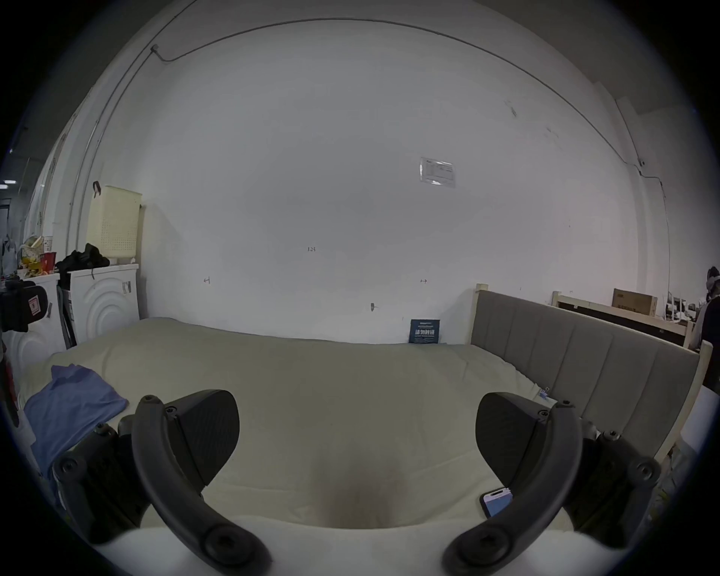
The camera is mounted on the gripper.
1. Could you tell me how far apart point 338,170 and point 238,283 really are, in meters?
0.828 meters.
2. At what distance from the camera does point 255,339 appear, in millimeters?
988 millimeters.
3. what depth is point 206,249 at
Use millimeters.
1035 millimeters.
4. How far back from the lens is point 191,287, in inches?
41.5 inches.
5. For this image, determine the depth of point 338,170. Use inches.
40.5 inches.
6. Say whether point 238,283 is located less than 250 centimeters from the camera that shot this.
Yes.
